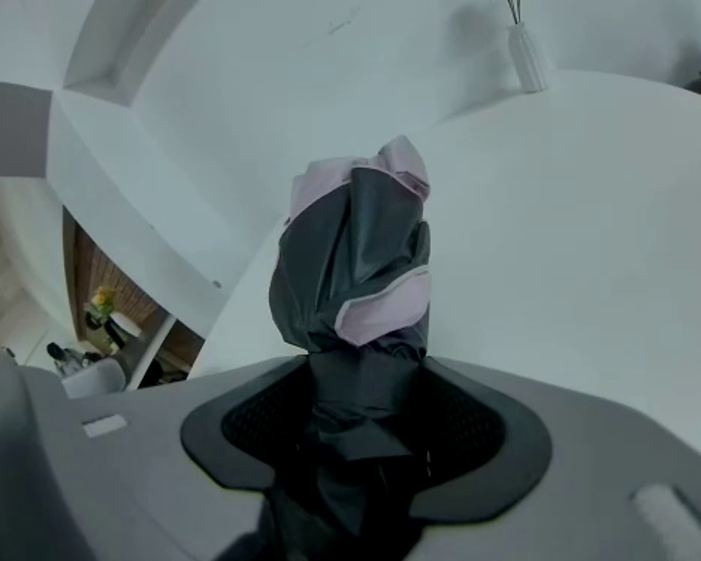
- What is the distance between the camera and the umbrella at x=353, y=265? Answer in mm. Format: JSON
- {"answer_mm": 100}
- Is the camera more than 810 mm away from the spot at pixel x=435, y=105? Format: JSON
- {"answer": false}
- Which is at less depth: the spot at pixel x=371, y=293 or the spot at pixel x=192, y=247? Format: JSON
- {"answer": "spot at pixel x=371, y=293"}
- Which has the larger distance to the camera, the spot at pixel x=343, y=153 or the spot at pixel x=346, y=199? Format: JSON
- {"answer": "spot at pixel x=343, y=153"}
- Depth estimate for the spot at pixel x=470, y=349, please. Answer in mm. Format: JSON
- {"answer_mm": 118}
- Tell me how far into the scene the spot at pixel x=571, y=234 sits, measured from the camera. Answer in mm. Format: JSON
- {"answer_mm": 111}
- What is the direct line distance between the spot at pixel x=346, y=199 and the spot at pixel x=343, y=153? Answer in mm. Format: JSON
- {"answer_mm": 449}
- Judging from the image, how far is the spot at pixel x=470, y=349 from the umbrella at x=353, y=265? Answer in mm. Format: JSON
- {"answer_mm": 83}
